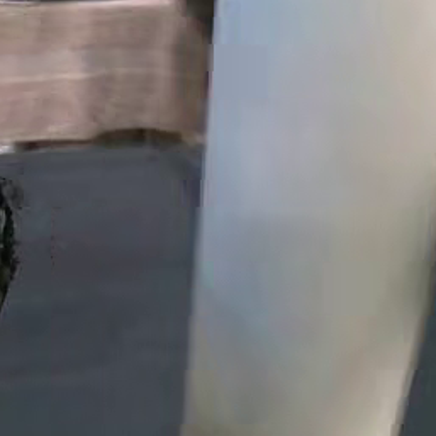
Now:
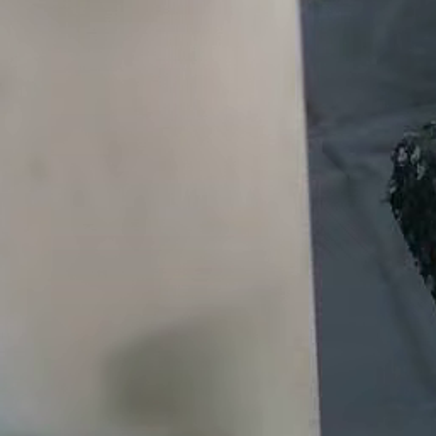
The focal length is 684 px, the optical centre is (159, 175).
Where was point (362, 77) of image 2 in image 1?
hidden
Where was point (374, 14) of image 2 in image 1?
hidden
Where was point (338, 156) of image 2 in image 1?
hidden
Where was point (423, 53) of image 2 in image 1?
hidden
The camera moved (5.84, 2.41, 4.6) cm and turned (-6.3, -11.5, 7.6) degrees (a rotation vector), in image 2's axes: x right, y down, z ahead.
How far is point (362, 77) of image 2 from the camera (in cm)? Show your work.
In image 1: hidden, so can't triangulate
Depth ≈ 41.8 cm
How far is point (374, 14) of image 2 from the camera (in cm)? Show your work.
In image 1: hidden, so can't triangulate
Depth ≈ 48.7 cm
